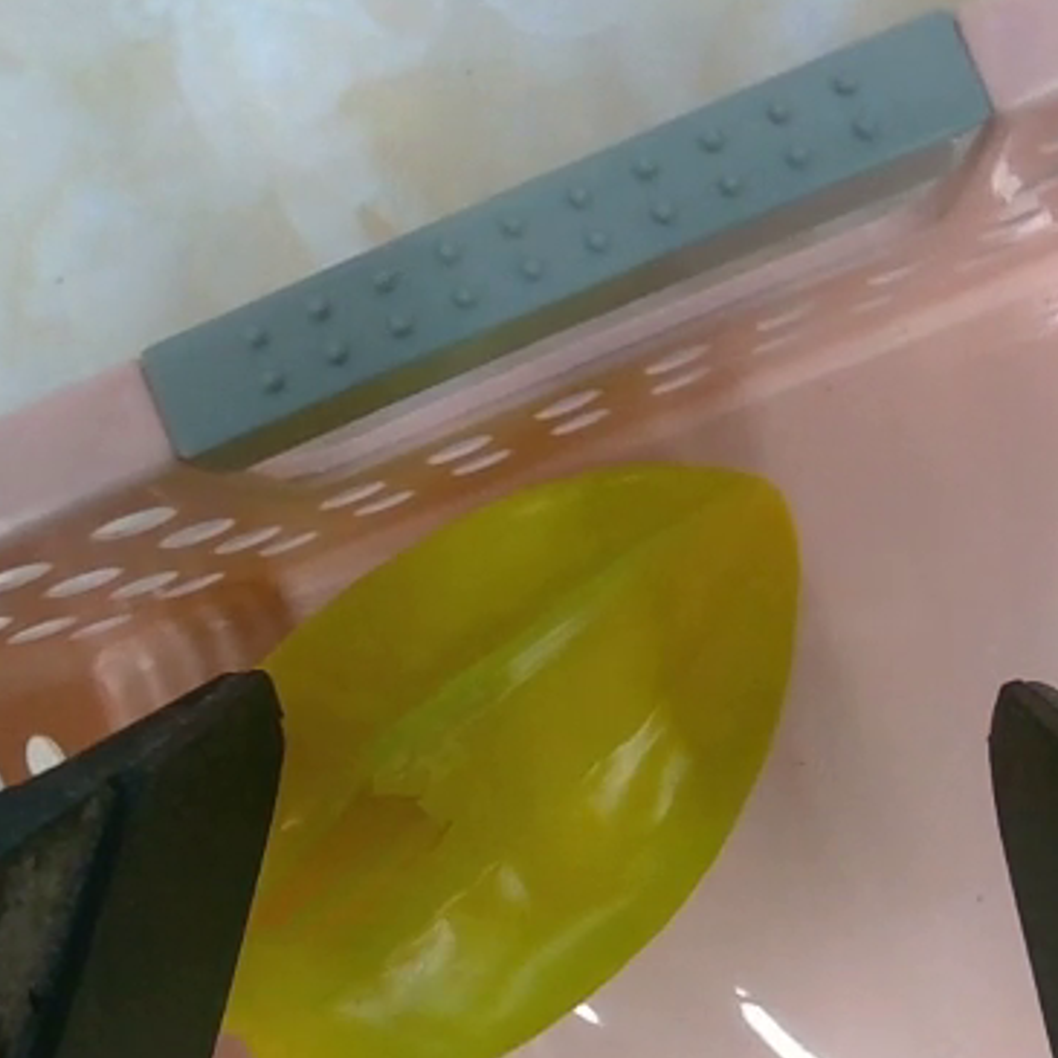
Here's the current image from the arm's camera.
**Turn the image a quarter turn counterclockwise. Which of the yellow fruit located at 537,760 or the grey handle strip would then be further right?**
The yellow fruit.

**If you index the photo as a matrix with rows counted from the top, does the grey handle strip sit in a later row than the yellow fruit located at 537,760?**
No.

